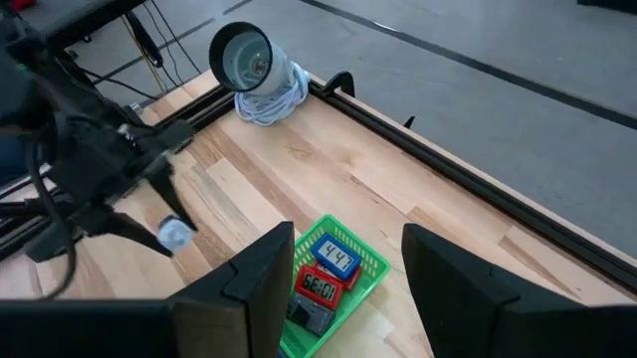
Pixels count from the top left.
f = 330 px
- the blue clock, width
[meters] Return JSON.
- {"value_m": 0.037}
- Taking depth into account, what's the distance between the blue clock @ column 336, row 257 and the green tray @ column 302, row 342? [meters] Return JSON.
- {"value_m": 0.113}
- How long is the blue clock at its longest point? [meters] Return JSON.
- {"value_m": 0.064}
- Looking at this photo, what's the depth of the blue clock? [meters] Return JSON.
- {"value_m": 0.431}
